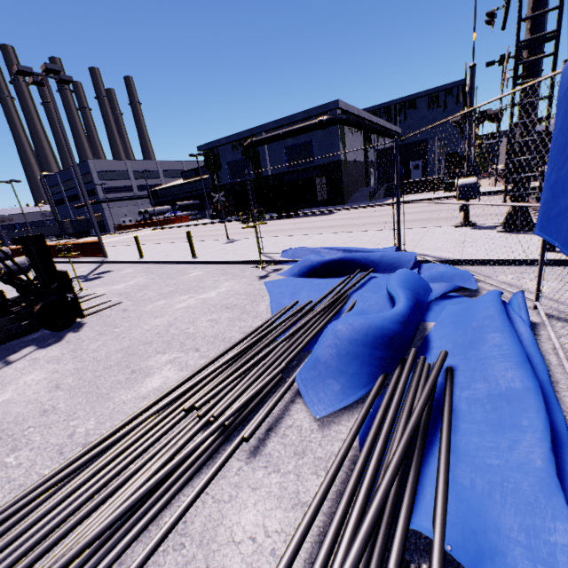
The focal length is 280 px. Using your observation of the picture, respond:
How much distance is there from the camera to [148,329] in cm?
589

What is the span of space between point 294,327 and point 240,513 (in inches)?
115

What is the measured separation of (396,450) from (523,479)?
799mm

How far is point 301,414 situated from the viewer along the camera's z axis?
9.91 feet

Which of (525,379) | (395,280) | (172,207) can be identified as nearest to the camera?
(525,379)

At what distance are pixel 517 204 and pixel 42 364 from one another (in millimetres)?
8335

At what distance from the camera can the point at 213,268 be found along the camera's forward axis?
10727 millimetres

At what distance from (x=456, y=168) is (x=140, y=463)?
4404 cm

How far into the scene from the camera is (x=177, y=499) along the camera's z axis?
2.32m

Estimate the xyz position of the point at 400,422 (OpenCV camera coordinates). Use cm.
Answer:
(101, 120, 247)

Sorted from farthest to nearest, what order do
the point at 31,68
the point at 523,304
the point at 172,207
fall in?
the point at 172,207 → the point at 31,68 → the point at 523,304

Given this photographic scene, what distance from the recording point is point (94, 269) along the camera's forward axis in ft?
48.9

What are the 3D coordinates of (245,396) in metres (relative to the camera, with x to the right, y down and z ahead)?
(-0.42, 1.22, 3.10)

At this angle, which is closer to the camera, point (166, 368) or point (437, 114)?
point (166, 368)

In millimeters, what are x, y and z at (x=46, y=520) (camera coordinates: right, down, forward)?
(-1878, 1871, 2246)

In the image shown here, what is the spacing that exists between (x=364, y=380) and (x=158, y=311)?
544 cm

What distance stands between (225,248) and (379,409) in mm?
12537

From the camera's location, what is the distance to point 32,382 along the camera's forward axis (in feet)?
14.8

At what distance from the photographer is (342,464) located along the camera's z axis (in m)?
2.22

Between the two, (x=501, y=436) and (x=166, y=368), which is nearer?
(x=501, y=436)

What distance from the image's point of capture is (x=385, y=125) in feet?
146

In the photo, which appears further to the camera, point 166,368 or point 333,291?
point 333,291

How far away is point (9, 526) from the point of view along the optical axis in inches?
88.8
